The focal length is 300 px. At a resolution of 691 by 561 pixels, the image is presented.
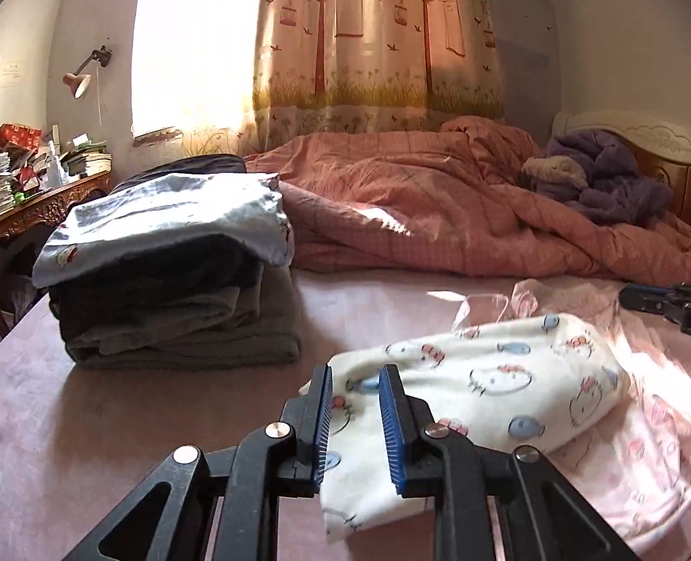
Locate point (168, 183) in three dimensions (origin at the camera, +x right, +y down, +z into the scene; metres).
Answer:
(-0.209, -0.116, 0.301)

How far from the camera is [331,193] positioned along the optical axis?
0.679 meters

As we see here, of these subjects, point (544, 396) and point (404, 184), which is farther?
point (404, 184)

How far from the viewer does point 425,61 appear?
1.070 m

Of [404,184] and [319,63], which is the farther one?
[319,63]

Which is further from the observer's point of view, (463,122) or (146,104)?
(146,104)

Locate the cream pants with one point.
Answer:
(499,384)

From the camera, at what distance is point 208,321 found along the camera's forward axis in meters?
0.262

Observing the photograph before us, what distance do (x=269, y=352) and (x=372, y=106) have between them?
3.847 feet

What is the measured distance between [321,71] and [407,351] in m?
1.313

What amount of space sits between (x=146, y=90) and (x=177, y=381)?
1458 millimetres

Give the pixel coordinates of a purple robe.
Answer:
(607, 182)

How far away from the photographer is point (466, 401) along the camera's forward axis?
0.172 meters

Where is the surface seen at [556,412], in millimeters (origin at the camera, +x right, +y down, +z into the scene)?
(145, 88, 156)

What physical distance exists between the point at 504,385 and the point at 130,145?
164.2 cm

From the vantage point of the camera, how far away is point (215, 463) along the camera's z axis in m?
0.063

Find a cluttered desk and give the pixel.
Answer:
(6,186)

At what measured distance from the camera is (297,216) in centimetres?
48.0

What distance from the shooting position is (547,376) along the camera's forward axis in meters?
0.183

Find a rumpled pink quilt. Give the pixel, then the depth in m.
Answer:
[425, 202], 0.482 m

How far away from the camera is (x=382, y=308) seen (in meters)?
0.382
